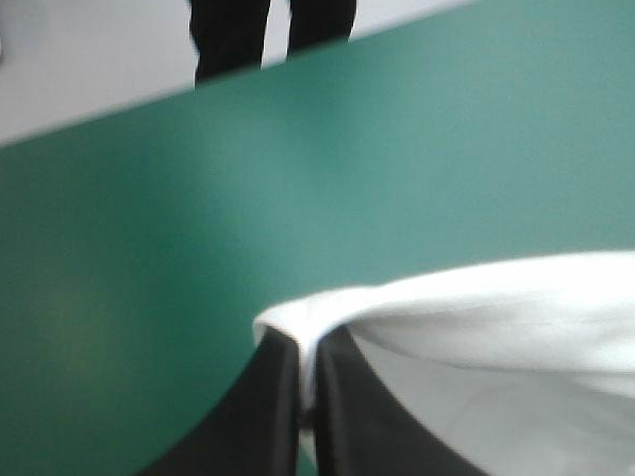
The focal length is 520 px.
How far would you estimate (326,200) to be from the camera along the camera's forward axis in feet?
1.78

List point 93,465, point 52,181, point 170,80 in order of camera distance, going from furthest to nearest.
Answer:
point 170,80 > point 52,181 > point 93,465

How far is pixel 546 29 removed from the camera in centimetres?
63.9

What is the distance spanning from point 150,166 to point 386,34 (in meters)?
0.34

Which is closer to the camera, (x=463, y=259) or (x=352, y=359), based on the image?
(x=352, y=359)

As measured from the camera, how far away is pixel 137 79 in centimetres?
189.4

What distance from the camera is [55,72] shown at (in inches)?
77.21

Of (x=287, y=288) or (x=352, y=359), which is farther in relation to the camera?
(x=287, y=288)

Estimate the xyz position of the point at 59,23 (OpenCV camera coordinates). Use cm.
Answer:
(-105.0, -87.3, 210.2)

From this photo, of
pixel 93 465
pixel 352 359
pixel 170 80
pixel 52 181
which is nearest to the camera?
pixel 352 359

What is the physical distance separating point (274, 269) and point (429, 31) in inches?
14.78

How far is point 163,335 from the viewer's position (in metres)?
0.48

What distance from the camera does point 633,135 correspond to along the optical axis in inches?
21.60

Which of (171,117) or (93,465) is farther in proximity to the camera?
(171,117)

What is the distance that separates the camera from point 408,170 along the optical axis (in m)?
0.55

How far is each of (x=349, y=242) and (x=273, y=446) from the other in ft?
1.46

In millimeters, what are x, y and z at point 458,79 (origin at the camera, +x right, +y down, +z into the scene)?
(165, -186, 612)

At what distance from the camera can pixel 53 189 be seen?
580 mm

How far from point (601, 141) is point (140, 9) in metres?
2.03

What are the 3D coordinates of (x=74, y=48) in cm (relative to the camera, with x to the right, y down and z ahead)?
(-94.5, -74.2, 201.9)

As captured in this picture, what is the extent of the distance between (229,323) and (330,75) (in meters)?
0.33

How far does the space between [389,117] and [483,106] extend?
10.3 centimetres

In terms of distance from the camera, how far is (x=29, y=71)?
197.8cm
